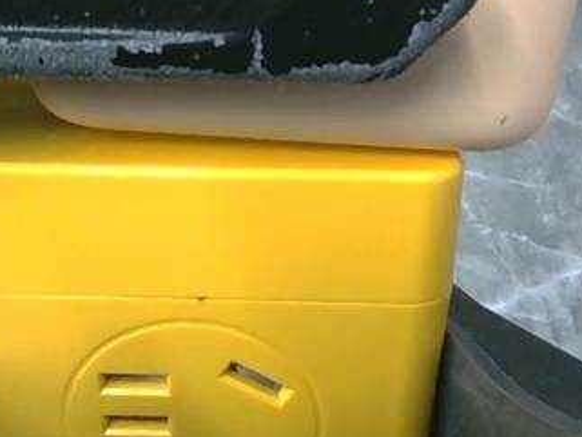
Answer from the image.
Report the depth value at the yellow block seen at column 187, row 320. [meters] 0.088
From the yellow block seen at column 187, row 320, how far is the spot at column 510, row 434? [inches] 1.4
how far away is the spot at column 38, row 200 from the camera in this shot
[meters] 0.081
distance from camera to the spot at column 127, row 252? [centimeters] 8.4
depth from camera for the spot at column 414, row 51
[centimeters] 6.6
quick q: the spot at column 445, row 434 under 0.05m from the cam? No
